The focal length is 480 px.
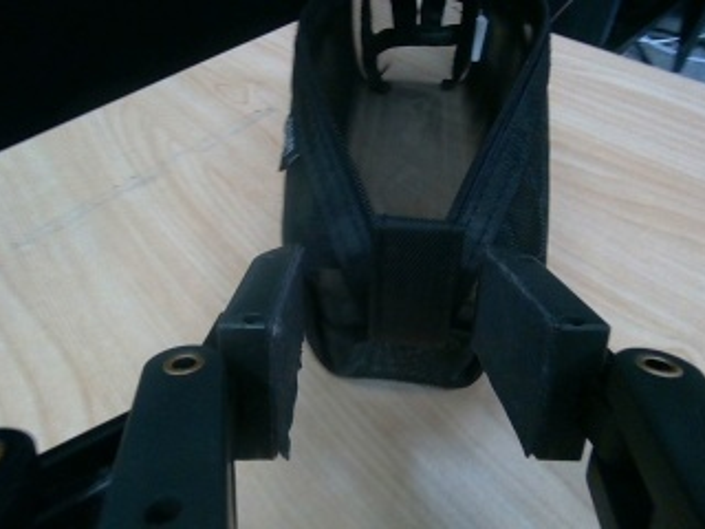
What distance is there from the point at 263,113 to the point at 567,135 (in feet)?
0.55

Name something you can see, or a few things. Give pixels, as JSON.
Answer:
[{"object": "black mesh pouch", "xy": [413, 166]}]

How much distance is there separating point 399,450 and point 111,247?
15.1 cm

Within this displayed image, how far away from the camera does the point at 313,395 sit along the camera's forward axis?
0.16 meters

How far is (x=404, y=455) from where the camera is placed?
0.15m

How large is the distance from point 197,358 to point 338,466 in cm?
9.2

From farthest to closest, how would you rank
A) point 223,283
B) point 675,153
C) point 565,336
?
point 675,153, point 223,283, point 565,336

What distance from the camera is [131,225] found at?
0.22 meters

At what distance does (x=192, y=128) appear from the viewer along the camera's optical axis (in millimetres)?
267

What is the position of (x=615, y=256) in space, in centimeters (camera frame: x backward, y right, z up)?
(-19.9, 10.8, 0.3)

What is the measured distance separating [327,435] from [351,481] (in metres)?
0.02

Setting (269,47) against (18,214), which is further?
(269,47)

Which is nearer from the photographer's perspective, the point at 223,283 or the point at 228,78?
the point at 223,283

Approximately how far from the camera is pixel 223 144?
25.7cm

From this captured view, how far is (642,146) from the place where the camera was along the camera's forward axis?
245 millimetres

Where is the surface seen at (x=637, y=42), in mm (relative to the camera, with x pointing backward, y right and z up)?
(-1404, 832, 647)

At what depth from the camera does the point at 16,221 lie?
0.730 ft

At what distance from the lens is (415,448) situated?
15.0 centimetres
